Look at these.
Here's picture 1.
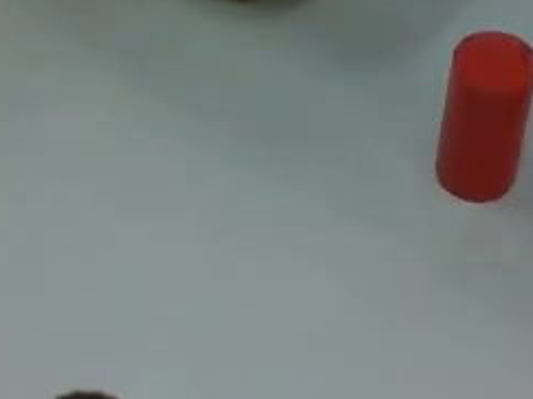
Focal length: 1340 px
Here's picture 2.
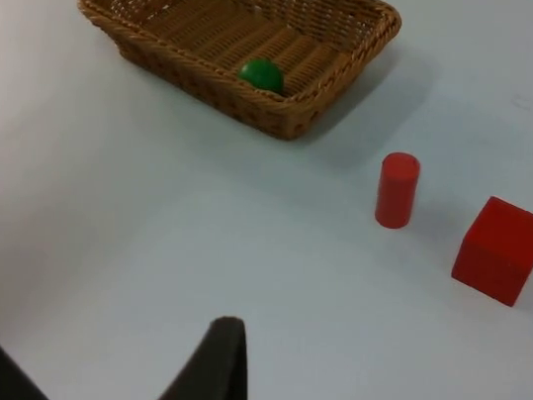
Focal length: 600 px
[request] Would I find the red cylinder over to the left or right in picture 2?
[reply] right
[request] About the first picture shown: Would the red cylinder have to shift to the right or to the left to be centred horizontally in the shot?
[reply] left
